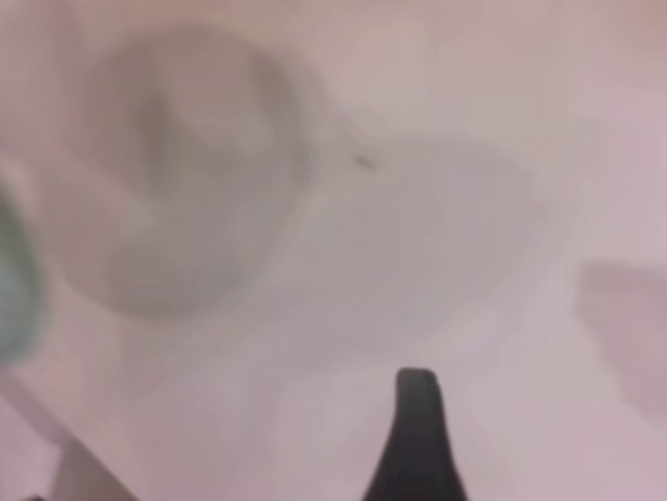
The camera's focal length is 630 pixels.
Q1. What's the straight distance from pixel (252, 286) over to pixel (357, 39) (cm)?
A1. It's about 12.4 centimetres.

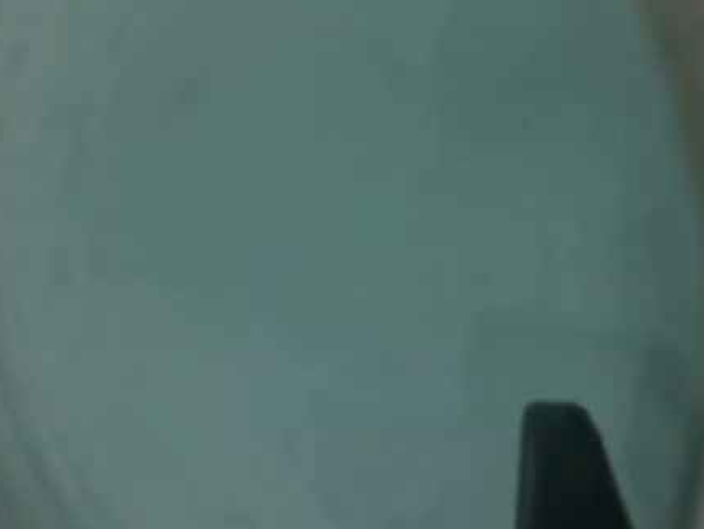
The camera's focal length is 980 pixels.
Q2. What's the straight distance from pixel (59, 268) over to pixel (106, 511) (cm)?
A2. It's about 5.6 centimetres.

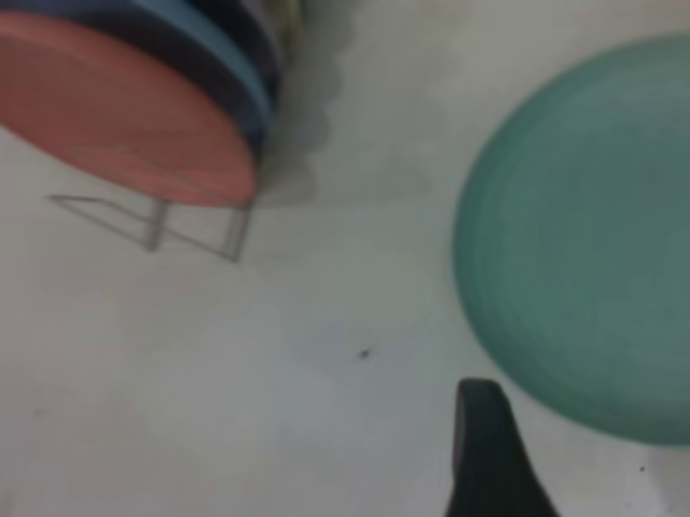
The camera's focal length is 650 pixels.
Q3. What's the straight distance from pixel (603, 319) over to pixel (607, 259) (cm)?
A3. It's about 3.0 centimetres.

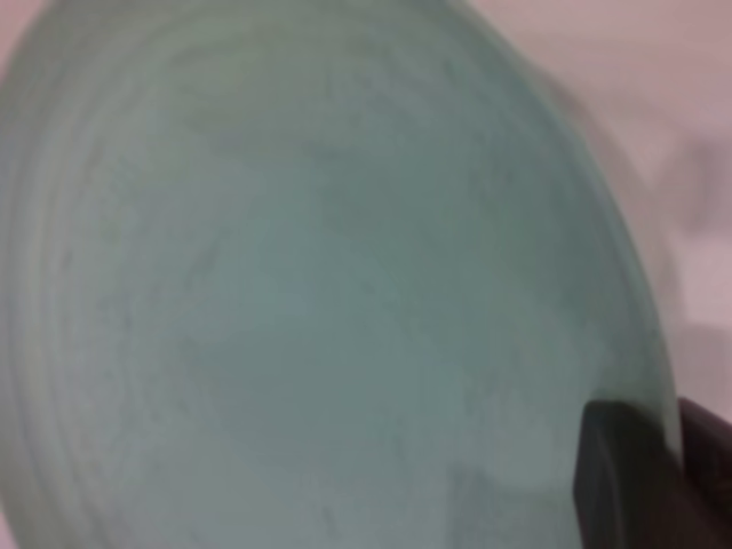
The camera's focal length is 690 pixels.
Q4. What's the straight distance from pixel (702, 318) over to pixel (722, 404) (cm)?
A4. It's about 2.3 centimetres.

